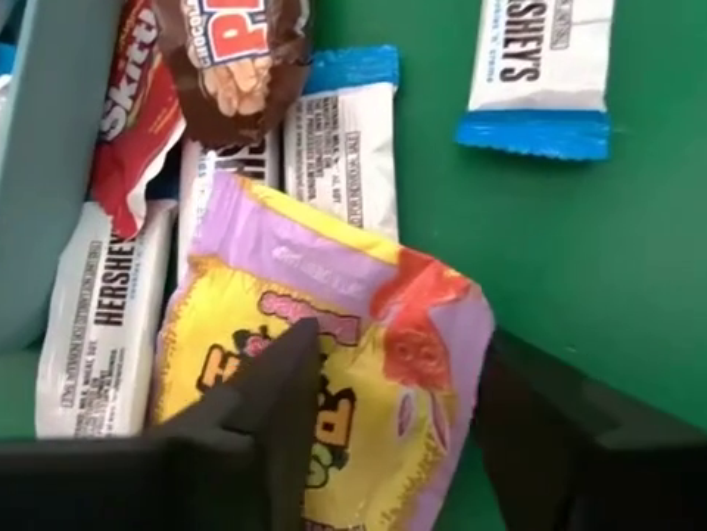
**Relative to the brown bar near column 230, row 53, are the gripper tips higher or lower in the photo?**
In the photo, the gripper tips appear lower than the brown bar near column 230, row 53.

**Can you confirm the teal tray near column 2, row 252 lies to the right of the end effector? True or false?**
False.

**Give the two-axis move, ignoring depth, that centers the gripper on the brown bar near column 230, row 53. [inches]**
Move the gripper 1.4 inches left and 2.5 inches up.

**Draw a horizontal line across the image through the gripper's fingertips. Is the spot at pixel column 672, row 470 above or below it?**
The spot at pixel column 672, row 470 appears below the gripper's fingertips in the image.

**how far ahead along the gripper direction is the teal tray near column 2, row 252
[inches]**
Approximately 0.5 inches.

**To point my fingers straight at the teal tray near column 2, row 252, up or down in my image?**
In the picture, up.

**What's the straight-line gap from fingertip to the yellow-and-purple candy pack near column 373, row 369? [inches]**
roughly 0.5 inches

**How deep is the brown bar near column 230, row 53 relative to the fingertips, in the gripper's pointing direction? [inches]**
Looks like 0.9 inches.

